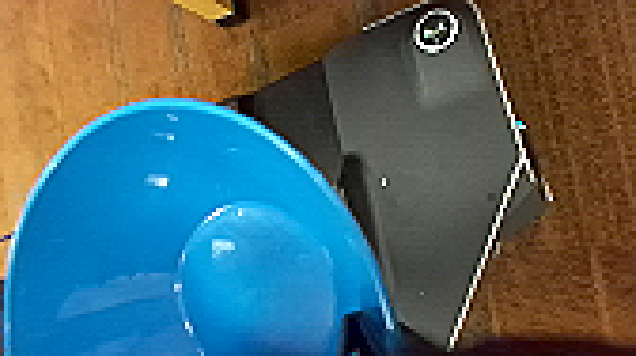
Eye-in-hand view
Depth estimate for the glossy blue round dish seen at 191,248, please.
a: 10.8 cm
b: 19.0 cm
Answer: b
Which object has the greater depth, point 263,206 or point 607,17?
a: point 607,17
b: point 263,206
Answer: a
how far away is point 141,278 from the camera in this shot
a: 10.1 cm
b: 5.6 cm
c: 18.2 cm
d: 3.1 cm
Answer: c
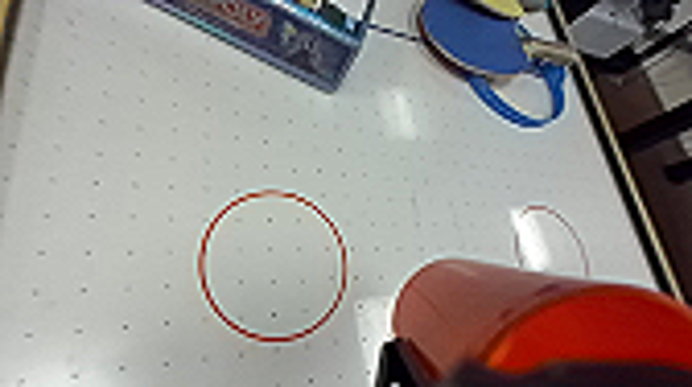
Depth estimate for point 183,212, please.
a: 56.2 cm
b: 29.9 cm
c: 105.4 cm
d: 197.7 cm
Answer: b
Which object has the greater depth, point 265,80 or point 113,282?
a: point 265,80
b: point 113,282
Answer: a
how far away is point 451,364 from the camera in this shot
a: 5.2 cm
b: 20.2 cm
c: 10.3 cm
Answer: c
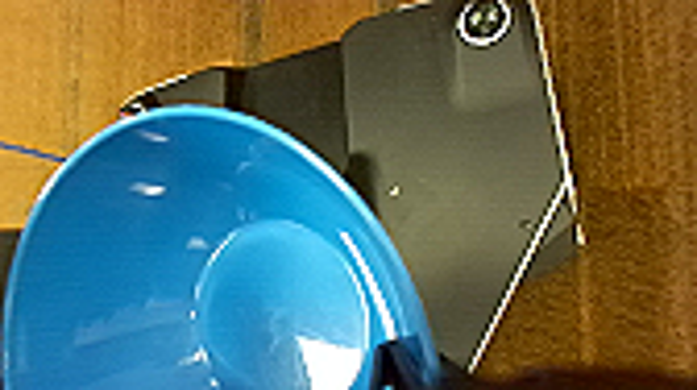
Depth estimate for the glossy blue round bowl seen at 209,259, please.
a: 72.2 cm
b: 46.5 cm
c: 30.0 cm
d: 19.3 cm
Answer: d
Which object has the greater depth, point 109,350 or point 151,114?
a: point 109,350
b: point 151,114
Answer: a
how far away is point 122,317 from the camera in this shot
a: 17.7 cm
b: 29.1 cm
Answer: a
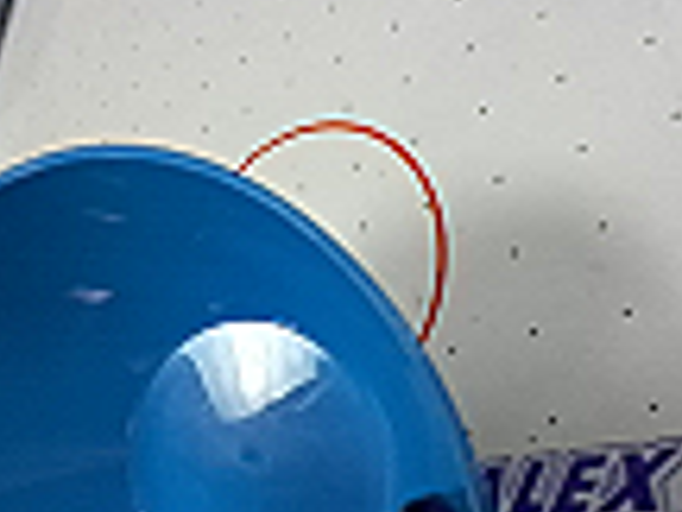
Depth estimate for point 400,9, please.
a: 22.5 cm
b: 7.3 cm
c: 12.8 cm
d: 39.5 cm
Answer: a
Which object has the greater depth, point 596,218 or point 173,142?
a: point 173,142
b: point 596,218
Answer: a
how far away is the blue bowl seen at 148,388 from the camera in this shot
a: 5.5 cm
b: 18.6 cm
c: 10.1 cm
d: 3.0 cm
Answer: b
